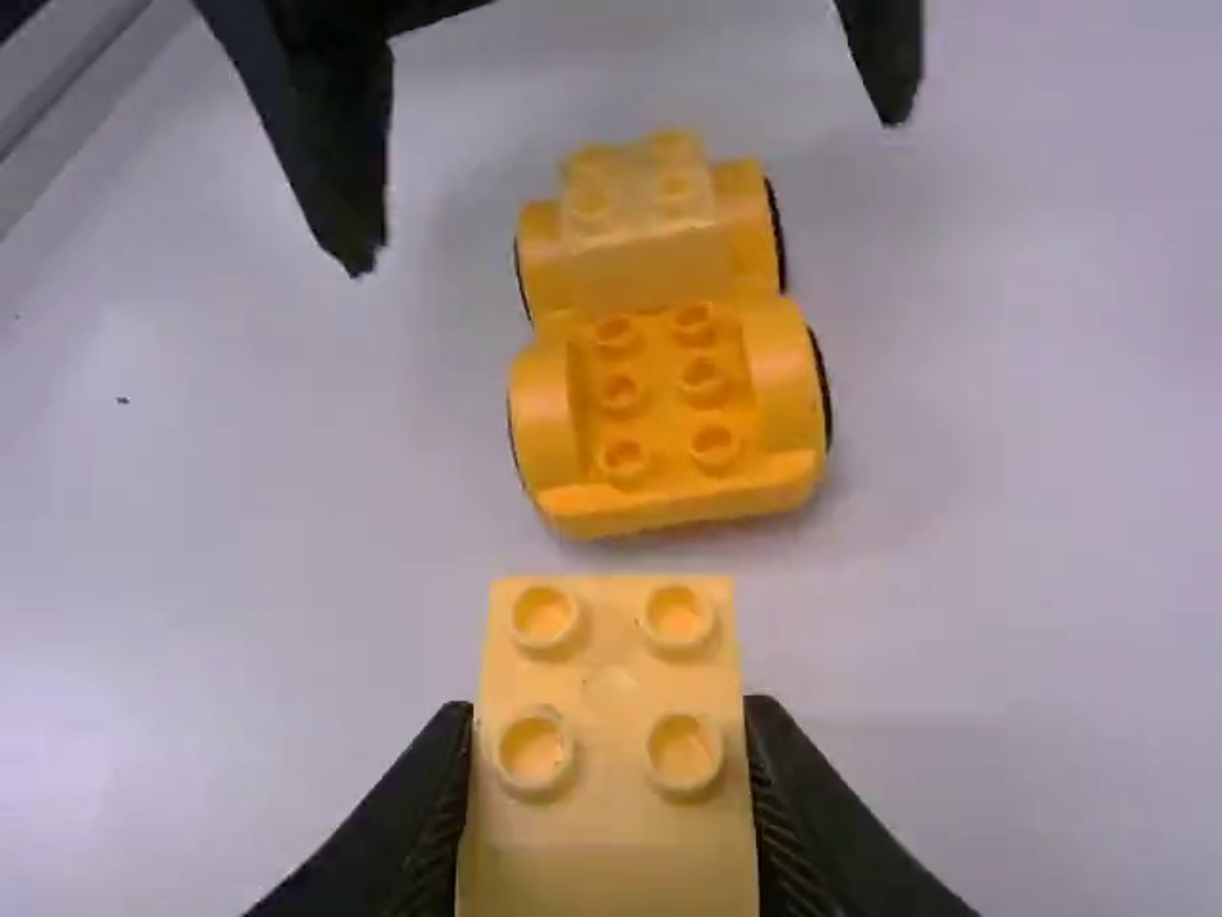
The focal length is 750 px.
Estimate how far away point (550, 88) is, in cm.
26.5
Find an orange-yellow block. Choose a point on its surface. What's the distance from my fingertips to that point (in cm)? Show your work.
Where the fingertips would meet: at (618, 742), depth ≈ 9.5 cm
Orange-yellow block: at (652, 228), depth ≈ 14.7 cm
Forward = object depth − fingertip depth = 14.7 − 9.5 = 5.2 cm
Right of the fingertips ≈ 0.7 cm
Down from the fingertips ≈ -8.2 cm
Total distance = √(forward² + right² + down²) = √(5.2² + 0.7² + (-8.2)²) = 9.7 cm
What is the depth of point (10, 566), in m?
0.185
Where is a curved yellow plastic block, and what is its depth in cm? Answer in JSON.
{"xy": [608, 807], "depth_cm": 8.1}
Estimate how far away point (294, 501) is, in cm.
17.8
